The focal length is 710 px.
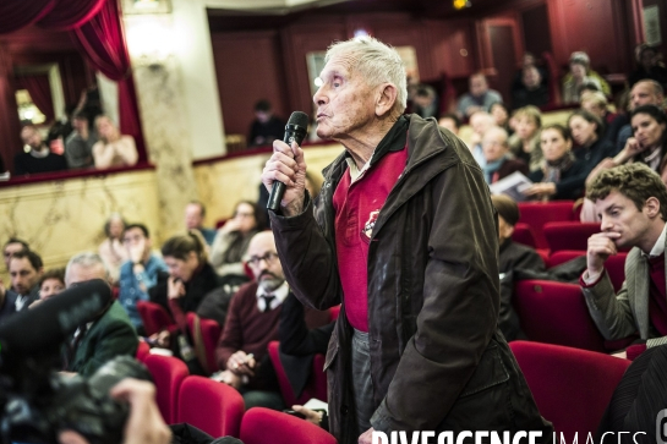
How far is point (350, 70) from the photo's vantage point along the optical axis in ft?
5.17

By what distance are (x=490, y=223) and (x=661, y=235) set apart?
2.92 ft

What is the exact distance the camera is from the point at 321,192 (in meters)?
1.76

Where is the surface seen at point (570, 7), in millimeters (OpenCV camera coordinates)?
(2772, -2501, 8345)

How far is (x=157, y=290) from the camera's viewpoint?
161 inches

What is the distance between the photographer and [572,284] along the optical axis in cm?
249

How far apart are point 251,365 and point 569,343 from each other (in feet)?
4.01

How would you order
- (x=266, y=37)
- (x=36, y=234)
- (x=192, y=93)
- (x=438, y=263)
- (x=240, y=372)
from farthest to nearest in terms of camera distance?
(x=266, y=37) → (x=192, y=93) → (x=36, y=234) → (x=240, y=372) → (x=438, y=263)

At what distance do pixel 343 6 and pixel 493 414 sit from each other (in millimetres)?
9294

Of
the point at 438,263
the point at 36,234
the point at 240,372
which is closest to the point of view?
the point at 438,263

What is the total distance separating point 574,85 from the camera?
307 inches

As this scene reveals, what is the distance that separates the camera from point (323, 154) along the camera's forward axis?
307 inches

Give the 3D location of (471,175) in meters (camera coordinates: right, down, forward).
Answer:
(0.29, -0.10, 1.48)

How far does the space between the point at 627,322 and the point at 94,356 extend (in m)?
1.81

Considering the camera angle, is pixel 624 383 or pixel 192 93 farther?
pixel 192 93

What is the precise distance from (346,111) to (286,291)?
1576 mm

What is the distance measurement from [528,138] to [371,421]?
446cm

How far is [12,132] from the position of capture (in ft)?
29.2

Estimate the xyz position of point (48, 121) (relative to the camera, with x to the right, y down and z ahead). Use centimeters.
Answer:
(-381, -134, 943)

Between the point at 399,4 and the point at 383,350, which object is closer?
the point at 383,350

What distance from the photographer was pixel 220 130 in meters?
8.14

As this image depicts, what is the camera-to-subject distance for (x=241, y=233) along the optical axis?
4706 millimetres

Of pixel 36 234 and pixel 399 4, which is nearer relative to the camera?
pixel 36 234
